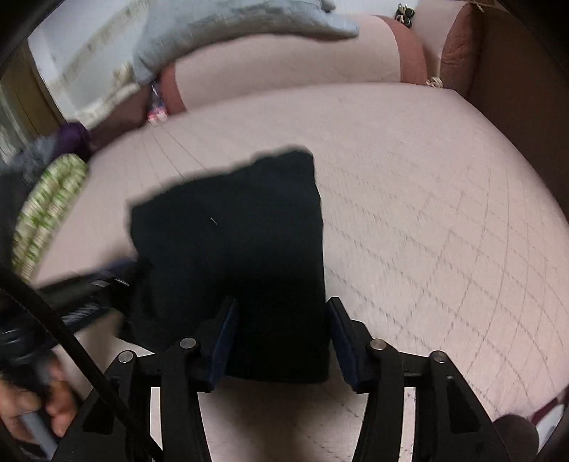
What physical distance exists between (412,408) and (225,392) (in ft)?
0.426

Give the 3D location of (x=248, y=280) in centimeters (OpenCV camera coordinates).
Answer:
(-2.4, 2.6, 15.2)

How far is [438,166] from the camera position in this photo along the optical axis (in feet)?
0.663

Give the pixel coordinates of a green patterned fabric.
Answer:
(46, 206)

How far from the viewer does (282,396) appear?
4.76 inches

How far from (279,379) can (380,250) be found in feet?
0.410

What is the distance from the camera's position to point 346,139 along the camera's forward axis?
263 mm

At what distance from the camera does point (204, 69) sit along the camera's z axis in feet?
1.409

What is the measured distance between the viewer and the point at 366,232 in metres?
0.181

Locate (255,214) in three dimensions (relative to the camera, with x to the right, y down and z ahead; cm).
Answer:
(-2.3, -2.5, 18.5)

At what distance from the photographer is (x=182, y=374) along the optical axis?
0.059 meters

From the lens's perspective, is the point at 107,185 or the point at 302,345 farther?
the point at 107,185

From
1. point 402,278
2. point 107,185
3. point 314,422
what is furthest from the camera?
point 107,185

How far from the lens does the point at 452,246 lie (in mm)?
149

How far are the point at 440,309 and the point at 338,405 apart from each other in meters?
0.101

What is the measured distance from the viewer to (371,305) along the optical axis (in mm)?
146

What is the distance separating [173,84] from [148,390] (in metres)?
0.714

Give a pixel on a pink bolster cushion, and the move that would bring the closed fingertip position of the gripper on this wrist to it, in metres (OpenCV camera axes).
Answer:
(284, 71), offset (0.004, -0.473, 0.300)
